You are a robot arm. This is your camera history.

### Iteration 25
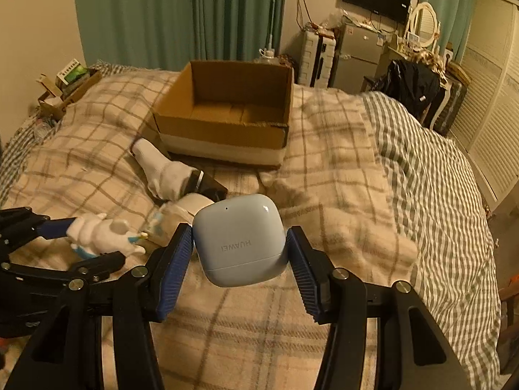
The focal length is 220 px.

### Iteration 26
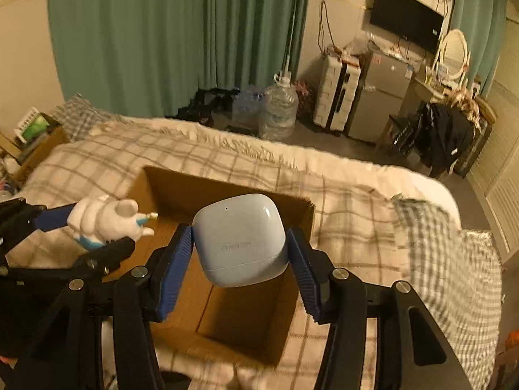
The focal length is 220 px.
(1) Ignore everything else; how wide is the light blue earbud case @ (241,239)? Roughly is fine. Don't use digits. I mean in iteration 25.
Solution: Four centimetres
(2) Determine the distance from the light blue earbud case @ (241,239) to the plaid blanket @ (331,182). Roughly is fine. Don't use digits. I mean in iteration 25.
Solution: Twenty-four centimetres
